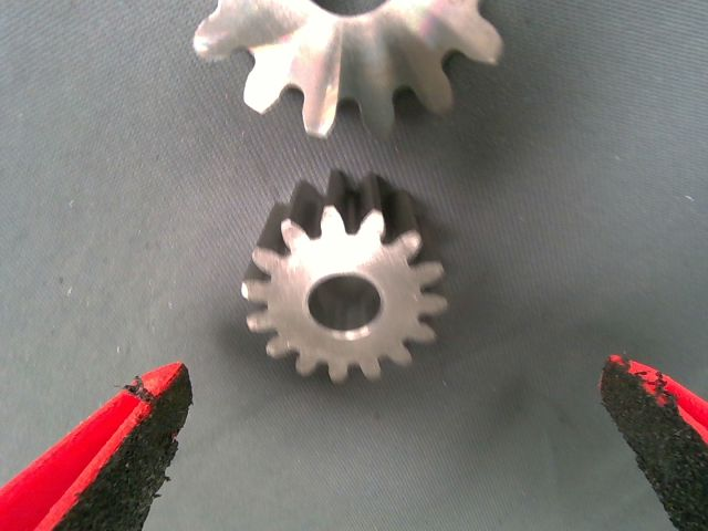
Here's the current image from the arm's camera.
Q1. Not the pixel distance, the real one: how far is point (x=507, y=231) from point (x=558, y=351)?
A1. Approximately 4.5 centimeters.

Q2. is the camera less than 6 centimeters away from point (x=503, y=374)
(yes/no)
A2. No.

Q3. Tell me if point (x=675, y=264) is farther away than point (x=331, y=39). (yes/no)
A3. Yes.

Q4. Roughly how far is point (x=667, y=337) from point (x=168, y=243) in the actual scene?
A4. Approximately 14.3 centimeters.

